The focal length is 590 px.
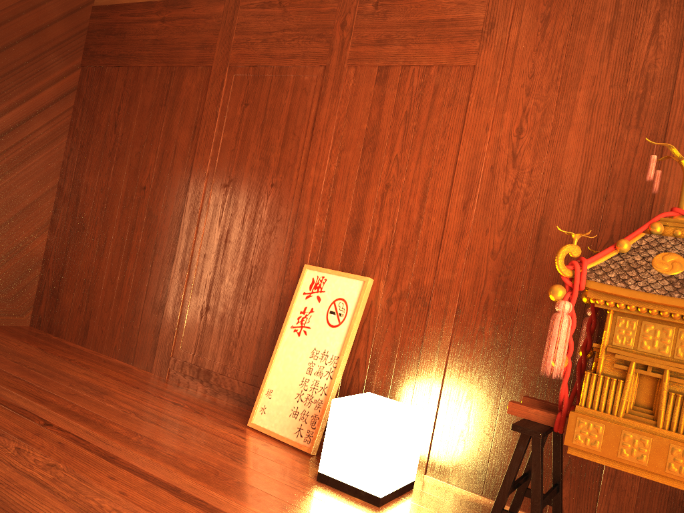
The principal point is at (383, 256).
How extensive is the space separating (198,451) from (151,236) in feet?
5.26

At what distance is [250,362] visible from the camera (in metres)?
3.04

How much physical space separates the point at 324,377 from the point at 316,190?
0.93 m

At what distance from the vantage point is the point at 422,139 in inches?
106

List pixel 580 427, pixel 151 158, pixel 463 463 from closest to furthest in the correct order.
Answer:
pixel 580 427 < pixel 463 463 < pixel 151 158

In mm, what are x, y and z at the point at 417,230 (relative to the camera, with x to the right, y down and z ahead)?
(155, -115, 2647)

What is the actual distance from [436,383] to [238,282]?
1.23 meters

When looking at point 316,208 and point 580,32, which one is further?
point 316,208

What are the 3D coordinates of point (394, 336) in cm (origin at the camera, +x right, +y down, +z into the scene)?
(5, 36, 265)

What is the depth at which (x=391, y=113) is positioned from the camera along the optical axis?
2778 mm

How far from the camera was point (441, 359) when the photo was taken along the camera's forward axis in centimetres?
252

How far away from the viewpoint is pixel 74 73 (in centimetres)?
397

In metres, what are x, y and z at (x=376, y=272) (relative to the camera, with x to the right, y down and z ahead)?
(-0.03, 0.07, 2.73)

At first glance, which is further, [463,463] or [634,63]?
[463,463]

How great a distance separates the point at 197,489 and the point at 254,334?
44.8 inches

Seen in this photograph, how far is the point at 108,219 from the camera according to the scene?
3.70 metres

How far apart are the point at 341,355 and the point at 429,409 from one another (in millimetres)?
444

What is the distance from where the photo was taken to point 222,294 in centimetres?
318

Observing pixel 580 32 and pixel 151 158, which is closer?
pixel 580 32

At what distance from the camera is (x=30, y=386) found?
272 centimetres

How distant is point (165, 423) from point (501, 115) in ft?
6.45

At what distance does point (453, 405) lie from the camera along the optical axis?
248 cm

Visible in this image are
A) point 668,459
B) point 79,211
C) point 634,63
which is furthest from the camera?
point 79,211
